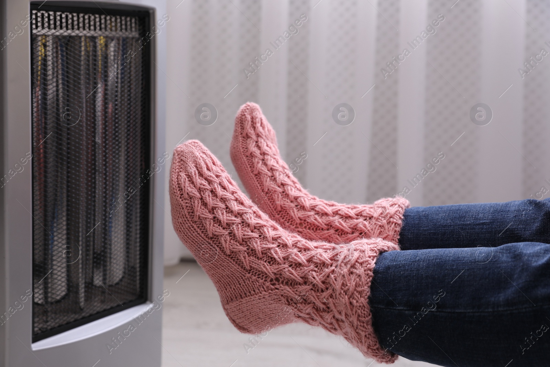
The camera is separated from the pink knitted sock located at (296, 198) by 820 millimeters.
